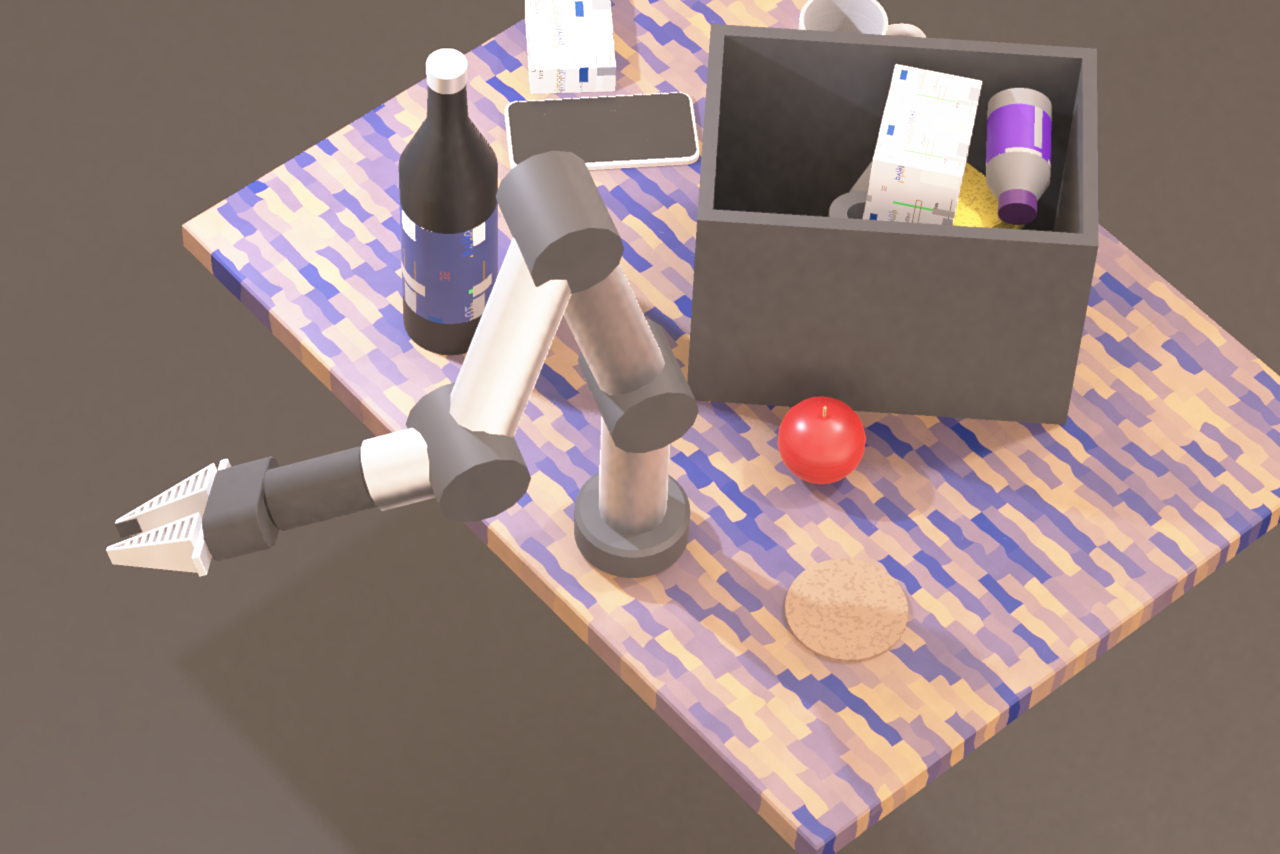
i need the depth for the coaster at pixel <846, 610>
[A] 5.7 ft
[B] 10.1 ft
[C] 3.2 ft
B
Give me the range from the camera to the box at pixel <570, 46>.
[A] 11.1 ft
[B] 18.8 ft
A
Distance of the spot at pixel <583, 74> from camera < 30 ft?
[A] No
[B] Yes
B
